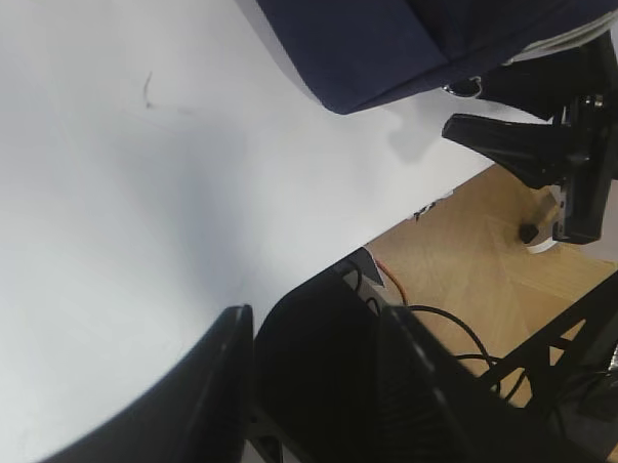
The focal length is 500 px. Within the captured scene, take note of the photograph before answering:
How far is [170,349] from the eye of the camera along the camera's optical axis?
0.315m

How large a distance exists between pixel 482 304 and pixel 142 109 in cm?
126.5

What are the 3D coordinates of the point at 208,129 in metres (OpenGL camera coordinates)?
(-0.062, 0.063, -0.310)

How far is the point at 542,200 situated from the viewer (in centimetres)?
143.8

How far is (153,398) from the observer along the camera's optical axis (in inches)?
3.15

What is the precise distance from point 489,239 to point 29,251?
1272 millimetres

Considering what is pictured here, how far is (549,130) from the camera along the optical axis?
27.4 cm

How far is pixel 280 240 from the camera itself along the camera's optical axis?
336 mm

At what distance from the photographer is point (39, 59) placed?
27.1cm

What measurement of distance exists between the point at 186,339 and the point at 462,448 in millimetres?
272

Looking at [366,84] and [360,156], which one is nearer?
[366,84]

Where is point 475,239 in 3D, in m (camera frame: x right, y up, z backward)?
(0.445, -0.020, -1.356)

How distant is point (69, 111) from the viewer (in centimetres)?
27.9

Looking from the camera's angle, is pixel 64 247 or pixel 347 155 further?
pixel 347 155

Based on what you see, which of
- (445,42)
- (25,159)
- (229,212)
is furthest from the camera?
(229,212)

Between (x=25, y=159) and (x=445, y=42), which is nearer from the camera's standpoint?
(x=445, y=42)

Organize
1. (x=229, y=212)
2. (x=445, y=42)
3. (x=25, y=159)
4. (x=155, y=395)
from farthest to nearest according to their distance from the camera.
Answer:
1. (x=229, y=212)
2. (x=25, y=159)
3. (x=445, y=42)
4. (x=155, y=395)

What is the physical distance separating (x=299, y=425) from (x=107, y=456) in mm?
675

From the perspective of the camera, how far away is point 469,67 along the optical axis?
23.6 centimetres

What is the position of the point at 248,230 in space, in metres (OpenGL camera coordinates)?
(-0.039, 0.000, -0.326)

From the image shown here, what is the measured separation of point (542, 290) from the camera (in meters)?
1.475

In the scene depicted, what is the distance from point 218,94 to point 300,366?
0.519 metres

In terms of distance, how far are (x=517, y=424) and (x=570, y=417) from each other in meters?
0.541
